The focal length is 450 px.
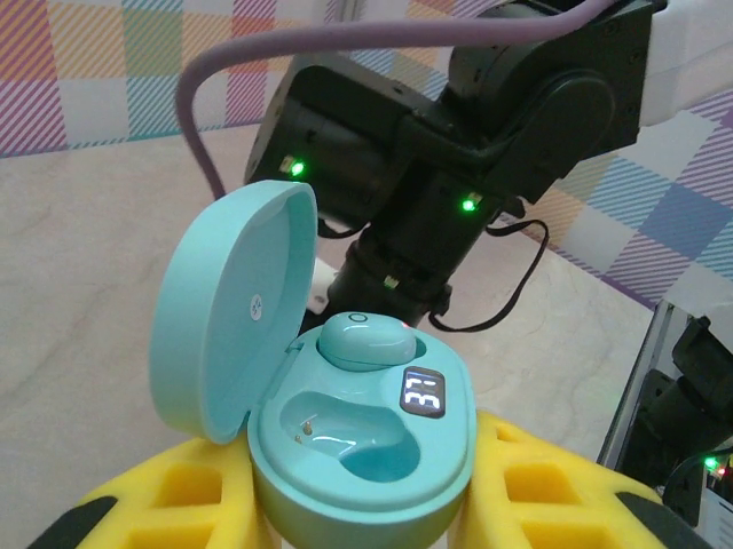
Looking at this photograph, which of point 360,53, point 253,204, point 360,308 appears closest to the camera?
point 253,204

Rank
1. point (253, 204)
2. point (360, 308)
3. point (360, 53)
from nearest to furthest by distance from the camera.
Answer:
point (253, 204)
point (360, 308)
point (360, 53)

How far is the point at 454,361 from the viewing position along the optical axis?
93mm

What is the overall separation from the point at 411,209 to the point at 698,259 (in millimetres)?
649

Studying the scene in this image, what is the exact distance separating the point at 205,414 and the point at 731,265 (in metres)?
0.801

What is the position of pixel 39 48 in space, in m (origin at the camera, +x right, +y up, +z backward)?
(-0.382, 0.272, -0.531)

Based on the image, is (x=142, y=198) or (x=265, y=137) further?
(x=142, y=198)

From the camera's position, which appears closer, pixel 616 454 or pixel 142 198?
pixel 616 454

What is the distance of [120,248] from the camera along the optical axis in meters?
0.470

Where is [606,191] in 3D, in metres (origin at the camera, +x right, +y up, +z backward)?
(0.391, 0.134, -0.708)

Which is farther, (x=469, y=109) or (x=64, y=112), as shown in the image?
(x=64, y=112)

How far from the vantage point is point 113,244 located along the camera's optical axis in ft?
1.545

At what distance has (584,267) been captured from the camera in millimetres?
768

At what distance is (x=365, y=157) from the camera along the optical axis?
197 mm

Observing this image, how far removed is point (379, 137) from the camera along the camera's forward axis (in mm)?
197

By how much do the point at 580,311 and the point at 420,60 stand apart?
0.531 meters

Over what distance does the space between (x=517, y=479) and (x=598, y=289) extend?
0.693 meters

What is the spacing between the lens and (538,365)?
0.504 m

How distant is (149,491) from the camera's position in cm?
6.4

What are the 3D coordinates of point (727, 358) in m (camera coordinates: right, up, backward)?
(0.309, -0.069, -0.374)

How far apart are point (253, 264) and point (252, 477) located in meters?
0.037

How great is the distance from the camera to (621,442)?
444 mm

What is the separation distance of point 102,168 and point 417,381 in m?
0.618
